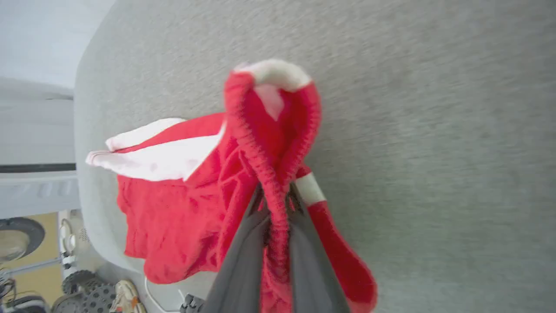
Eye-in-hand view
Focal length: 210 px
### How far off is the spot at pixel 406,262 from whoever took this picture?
Maybe 0.116 meters.

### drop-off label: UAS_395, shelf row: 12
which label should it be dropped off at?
UAS_395

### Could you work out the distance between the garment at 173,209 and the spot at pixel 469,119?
Straight line: 0.235 meters.

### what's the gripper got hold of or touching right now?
a red and white piece of fabric

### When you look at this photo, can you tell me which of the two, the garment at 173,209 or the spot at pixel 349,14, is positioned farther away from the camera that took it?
The garment at 173,209 sits farther back.

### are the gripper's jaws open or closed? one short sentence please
the jaws look closed, pinching what's between them.

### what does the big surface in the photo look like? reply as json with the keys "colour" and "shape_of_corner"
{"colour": "grey", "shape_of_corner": "rounded"}

